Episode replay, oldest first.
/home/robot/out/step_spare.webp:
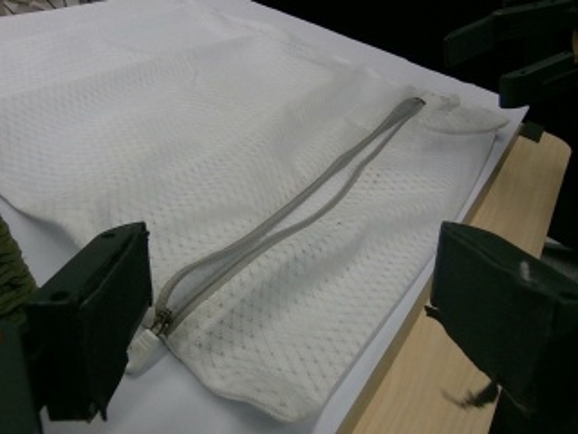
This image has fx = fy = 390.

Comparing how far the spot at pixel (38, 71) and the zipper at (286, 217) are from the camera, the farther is the spot at pixel (38, 71).
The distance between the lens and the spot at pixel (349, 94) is 418mm.
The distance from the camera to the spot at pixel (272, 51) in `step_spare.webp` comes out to 462mm.
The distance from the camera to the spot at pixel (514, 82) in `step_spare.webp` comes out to 303mm.
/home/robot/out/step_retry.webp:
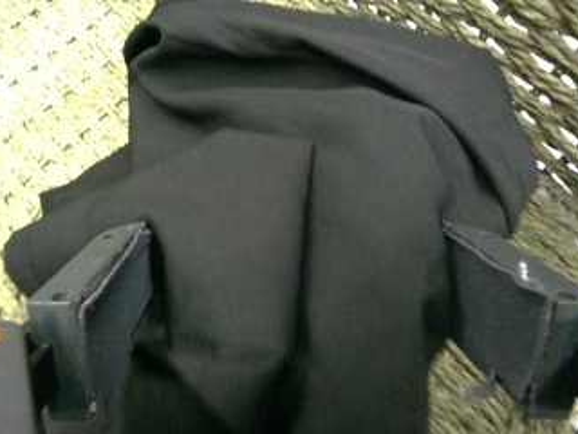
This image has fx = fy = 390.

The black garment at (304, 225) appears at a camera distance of 99mm.
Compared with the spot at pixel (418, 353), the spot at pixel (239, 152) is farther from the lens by 23mm.
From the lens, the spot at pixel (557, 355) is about 69mm away.
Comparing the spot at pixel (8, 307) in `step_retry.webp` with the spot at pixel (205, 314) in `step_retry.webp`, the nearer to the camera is the spot at pixel (205, 314) in `step_retry.webp`.
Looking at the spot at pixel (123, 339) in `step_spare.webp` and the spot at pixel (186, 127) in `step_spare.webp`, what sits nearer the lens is the spot at pixel (123, 339) in `step_spare.webp`.
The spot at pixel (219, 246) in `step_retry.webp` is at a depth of 96mm.
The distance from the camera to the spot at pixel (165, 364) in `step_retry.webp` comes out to 94mm.
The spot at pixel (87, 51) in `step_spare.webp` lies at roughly 385mm from the camera.
